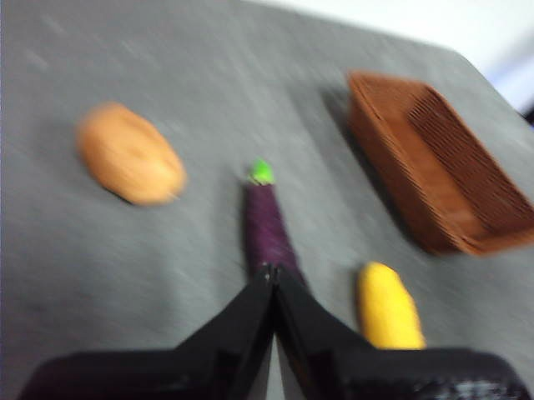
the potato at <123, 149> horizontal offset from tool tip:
Left 11 cm.
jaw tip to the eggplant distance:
18 cm.
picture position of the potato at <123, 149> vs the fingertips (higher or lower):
Higher.
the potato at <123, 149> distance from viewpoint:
29 cm.
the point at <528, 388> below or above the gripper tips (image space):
Below.
